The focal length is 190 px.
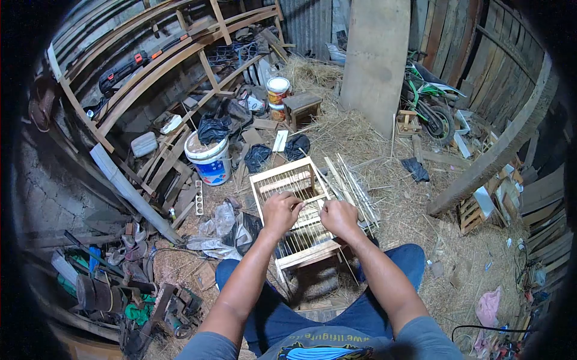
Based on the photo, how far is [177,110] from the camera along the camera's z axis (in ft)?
4.827

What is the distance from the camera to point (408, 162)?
1224 millimetres

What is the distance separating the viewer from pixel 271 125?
1.569 metres

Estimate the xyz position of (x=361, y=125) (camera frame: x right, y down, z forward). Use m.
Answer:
(0.515, -0.465, 1.333)

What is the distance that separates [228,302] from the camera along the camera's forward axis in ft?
1.113

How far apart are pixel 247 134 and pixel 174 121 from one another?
2.094 feet

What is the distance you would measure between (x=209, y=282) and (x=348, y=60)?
184.6 centimetres

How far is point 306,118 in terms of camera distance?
1498 mm

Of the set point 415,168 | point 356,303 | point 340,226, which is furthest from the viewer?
point 415,168

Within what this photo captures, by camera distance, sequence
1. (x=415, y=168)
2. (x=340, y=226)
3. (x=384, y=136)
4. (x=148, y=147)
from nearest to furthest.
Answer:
1. (x=340, y=226)
2. (x=148, y=147)
3. (x=415, y=168)
4. (x=384, y=136)

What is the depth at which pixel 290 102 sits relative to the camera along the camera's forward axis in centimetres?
132.8

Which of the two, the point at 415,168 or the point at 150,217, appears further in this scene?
the point at 415,168

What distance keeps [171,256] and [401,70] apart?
6.815ft

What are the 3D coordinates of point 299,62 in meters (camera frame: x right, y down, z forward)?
(0.038, -1.276, 1.615)

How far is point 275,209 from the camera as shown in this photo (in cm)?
47.0

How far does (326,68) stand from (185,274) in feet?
7.212

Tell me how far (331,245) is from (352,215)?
100mm

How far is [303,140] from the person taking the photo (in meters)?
1.360

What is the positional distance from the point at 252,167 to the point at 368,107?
1.037m

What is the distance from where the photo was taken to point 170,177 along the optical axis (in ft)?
3.917

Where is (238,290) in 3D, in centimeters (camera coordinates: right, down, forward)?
(-13.2, 24.3, 36.1)

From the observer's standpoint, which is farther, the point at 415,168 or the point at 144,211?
the point at 415,168
